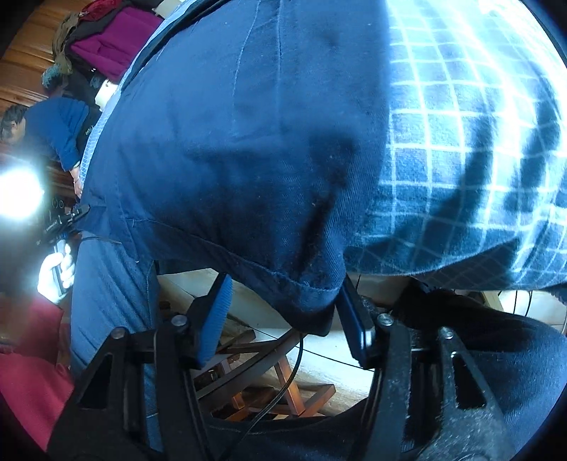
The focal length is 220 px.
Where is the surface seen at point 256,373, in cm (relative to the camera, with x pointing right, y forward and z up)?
(-4.6, 40.0, -31.8)

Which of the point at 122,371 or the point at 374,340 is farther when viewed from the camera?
the point at 374,340

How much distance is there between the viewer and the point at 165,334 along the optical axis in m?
0.067

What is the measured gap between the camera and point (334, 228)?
0.276 ft

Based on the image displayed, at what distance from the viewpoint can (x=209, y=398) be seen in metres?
0.292

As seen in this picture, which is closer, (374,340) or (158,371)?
(158,371)

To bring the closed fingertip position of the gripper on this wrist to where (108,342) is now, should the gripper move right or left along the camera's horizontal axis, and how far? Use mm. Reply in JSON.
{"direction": "left", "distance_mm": 68}

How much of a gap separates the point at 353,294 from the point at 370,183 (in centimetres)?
5.1

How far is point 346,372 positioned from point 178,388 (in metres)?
0.831

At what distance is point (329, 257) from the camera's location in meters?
0.087

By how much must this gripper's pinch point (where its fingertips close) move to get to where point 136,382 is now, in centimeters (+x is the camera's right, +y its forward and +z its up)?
(-5.3, -7.6, -2.0)

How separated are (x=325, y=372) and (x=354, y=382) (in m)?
0.121

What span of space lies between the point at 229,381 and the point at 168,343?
39.0 centimetres

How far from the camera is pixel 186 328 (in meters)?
0.073

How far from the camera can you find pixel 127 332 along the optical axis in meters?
0.066

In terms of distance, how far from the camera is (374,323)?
3.01 inches

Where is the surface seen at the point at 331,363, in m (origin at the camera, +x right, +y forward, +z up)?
(0.201, 0.687, -0.506)

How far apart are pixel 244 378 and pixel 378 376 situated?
42.3 cm

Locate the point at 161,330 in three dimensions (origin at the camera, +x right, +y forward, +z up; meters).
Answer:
(-0.044, 0.069, -0.039)

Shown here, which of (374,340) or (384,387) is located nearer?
(384,387)

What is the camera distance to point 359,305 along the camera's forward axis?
3.42 inches

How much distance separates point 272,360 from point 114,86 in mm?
1477

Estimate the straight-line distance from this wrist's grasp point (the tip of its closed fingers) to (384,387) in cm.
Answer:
9.0

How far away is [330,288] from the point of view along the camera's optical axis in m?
0.093
